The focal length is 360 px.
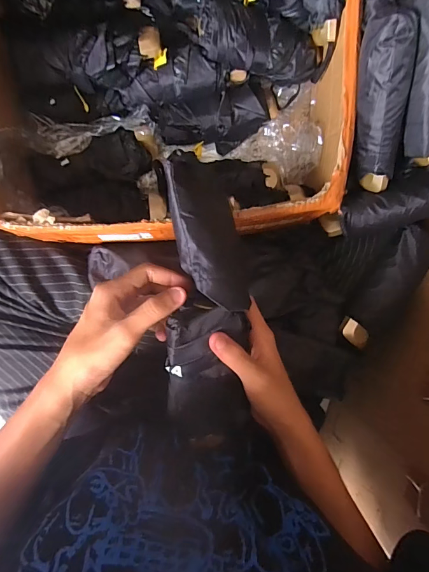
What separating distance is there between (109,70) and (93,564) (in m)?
0.48

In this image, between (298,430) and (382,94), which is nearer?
(298,430)

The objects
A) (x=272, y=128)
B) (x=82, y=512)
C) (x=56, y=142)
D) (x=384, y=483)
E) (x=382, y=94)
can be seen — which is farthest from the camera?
(x=272, y=128)

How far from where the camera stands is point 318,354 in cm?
46.3

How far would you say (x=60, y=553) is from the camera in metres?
0.22

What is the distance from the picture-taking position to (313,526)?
0.26 meters

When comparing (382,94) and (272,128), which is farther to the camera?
(272,128)

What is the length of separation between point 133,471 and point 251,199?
1.141 feet

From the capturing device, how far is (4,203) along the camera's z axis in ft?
1.27

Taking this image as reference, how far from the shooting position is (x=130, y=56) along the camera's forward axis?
43.3 cm

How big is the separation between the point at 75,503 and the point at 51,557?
0.04m

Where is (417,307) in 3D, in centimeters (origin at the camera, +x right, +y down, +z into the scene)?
(26.0, 2.8, 44.5)

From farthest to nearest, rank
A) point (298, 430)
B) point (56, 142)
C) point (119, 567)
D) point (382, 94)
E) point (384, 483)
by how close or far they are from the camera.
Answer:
point (56, 142) > point (384, 483) > point (382, 94) > point (298, 430) > point (119, 567)

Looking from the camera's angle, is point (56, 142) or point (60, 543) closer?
point (60, 543)

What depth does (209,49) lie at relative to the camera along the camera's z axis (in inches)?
17.27

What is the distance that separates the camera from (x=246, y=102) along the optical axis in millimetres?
506

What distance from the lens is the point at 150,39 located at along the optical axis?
1.421 ft

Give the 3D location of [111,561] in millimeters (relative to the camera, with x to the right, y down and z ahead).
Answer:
(-64, 170, 216)

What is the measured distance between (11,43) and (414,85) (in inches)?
18.70

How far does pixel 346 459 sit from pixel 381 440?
8.8 centimetres

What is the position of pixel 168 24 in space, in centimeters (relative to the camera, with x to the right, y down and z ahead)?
(-5.8, -33.0, 46.5)

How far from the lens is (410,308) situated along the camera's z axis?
45.6 cm

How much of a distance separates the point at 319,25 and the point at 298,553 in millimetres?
540
